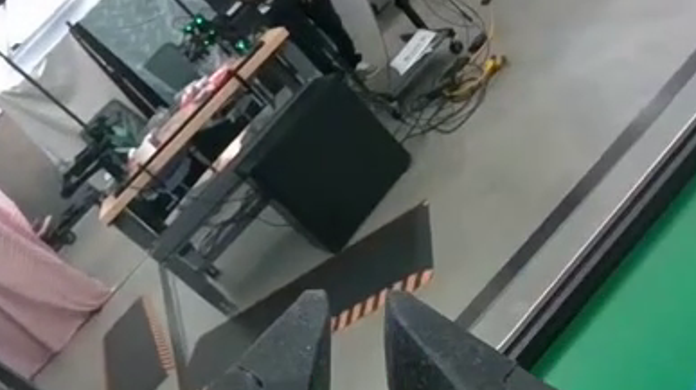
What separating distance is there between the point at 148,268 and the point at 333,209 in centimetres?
243.0

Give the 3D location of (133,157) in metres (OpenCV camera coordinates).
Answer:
(-1.130, -0.199, 3.002)

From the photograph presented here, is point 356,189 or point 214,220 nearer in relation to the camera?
point 356,189

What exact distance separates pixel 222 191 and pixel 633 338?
110.61 inches

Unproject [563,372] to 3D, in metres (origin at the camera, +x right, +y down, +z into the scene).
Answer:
(0.153, 0.127, 0.422)

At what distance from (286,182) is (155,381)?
4.533 feet

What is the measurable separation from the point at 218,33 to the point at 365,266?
146.0 cm

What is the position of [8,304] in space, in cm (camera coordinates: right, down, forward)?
(-233.8, 75.3, 380.1)

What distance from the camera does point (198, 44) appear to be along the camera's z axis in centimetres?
305.3

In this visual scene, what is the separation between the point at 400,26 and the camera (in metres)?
3.905

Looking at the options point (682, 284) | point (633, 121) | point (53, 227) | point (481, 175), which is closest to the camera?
point (682, 284)

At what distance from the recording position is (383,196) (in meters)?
2.795

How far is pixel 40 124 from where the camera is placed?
10.506ft

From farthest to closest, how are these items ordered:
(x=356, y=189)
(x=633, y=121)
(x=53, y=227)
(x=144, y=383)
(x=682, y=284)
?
1. (x=53, y=227)
2. (x=144, y=383)
3. (x=356, y=189)
4. (x=633, y=121)
5. (x=682, y=284)

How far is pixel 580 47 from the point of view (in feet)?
8.401

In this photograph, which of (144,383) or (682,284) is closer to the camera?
(682,284)

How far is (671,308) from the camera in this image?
1.321 feet

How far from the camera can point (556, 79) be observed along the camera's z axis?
2497 mm

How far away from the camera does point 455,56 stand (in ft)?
10.848

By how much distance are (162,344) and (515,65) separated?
242.1 cm

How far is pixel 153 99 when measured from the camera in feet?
12.538

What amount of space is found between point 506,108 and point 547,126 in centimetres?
33.7

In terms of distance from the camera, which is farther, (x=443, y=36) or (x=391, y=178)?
(x=443, y=36)
